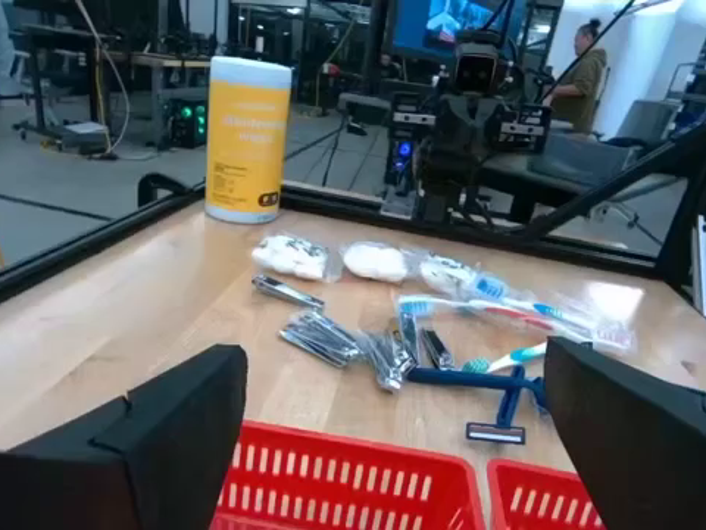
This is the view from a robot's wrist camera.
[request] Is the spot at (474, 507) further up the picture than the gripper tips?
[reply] no
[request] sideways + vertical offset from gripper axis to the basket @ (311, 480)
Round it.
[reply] 3 cm to the left, then 13 cm down
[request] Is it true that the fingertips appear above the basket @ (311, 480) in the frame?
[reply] yes
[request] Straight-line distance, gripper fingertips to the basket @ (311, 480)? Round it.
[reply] 17 cm
